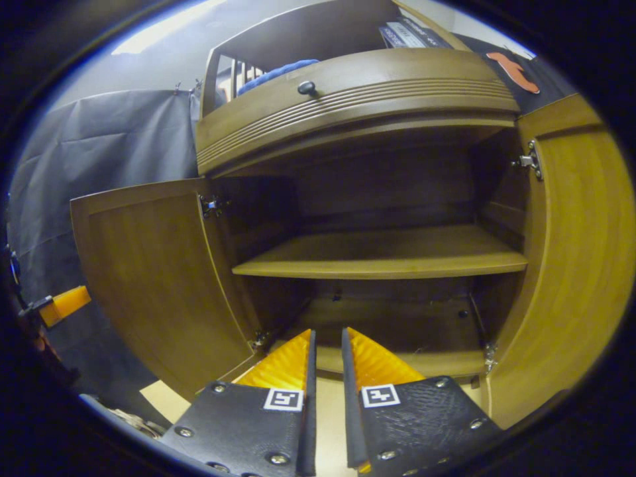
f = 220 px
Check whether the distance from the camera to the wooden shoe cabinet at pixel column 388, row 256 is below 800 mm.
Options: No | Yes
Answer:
Yes
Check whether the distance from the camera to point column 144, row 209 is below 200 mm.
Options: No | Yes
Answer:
No
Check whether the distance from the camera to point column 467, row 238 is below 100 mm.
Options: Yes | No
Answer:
No
